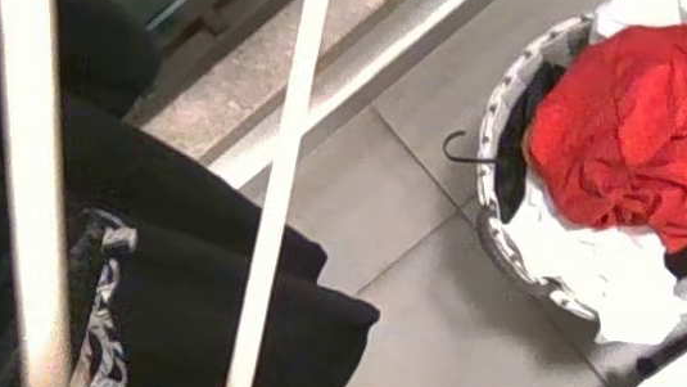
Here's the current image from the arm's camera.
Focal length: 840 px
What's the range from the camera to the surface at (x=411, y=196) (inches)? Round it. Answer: 54 inches
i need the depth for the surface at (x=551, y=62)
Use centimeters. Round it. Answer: 106 centimeters
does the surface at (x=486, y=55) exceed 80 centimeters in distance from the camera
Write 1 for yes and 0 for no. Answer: 1
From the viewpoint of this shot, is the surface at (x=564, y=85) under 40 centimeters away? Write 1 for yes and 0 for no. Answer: 0
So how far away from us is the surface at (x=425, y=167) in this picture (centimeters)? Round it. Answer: 136 centimeters
